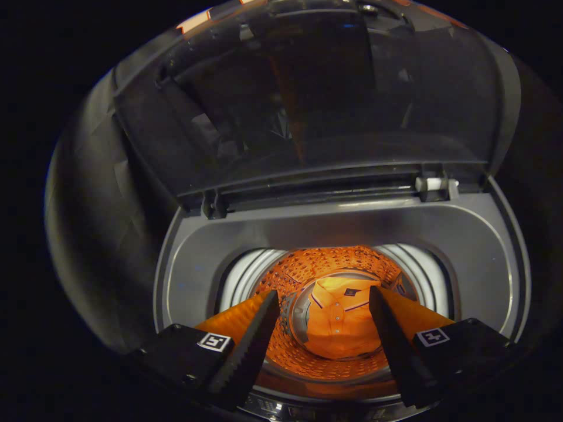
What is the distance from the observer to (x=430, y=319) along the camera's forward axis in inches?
2.61

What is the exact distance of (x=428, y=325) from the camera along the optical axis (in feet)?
0.20

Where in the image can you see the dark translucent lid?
(317, 99)

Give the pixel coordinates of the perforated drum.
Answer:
(341, 264)

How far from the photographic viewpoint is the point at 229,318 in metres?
0.10

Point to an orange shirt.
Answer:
[338,322]

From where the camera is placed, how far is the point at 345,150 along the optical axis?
155mm

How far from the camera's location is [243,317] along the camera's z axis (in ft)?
0.35

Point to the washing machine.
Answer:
(194, 275)

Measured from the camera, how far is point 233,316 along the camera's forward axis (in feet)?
0.35
